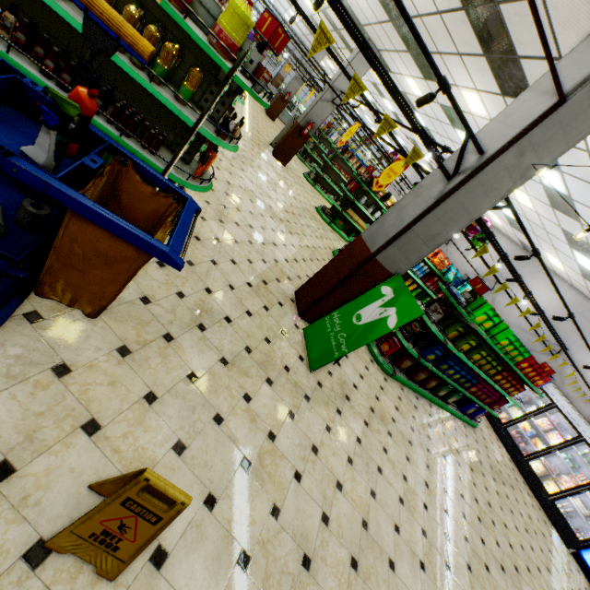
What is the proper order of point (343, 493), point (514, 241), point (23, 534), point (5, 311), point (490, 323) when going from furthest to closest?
point (514, 241) > point (490, 323) > point (343, 493) > point (5, 311) > point (23, 534)

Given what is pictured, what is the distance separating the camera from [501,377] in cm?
678

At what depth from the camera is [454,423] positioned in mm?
7383

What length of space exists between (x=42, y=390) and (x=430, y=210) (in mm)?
4300

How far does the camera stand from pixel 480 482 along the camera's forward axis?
617 cm

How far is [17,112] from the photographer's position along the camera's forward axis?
1.62 metres

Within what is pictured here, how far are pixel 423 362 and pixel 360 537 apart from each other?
147 inches

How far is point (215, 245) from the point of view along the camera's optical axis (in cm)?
443

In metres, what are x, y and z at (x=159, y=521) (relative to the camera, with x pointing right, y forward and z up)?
(-0.64, 1.39, -1.06)

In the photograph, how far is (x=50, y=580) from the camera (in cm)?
142

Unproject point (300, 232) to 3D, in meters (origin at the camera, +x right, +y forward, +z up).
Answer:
(0.14, 8.04, 1.70)

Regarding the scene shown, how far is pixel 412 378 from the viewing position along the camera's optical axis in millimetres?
6477

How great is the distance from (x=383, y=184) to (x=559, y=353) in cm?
985

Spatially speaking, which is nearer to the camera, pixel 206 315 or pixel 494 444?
pixel 206 315

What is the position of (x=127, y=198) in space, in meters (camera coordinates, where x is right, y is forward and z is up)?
(-1.13, 1.99, 0.65)

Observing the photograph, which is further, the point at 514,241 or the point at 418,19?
the point at 514,241

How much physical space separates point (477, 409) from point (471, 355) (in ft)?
9.68

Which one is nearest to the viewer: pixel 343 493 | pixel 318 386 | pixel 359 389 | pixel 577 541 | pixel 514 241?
pixel 343 493

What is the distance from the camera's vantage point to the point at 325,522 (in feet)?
9.06

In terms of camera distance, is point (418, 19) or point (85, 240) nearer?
point (85, 240)

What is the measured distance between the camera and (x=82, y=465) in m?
1.76

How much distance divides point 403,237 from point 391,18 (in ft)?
23.6

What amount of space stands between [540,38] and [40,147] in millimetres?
4236
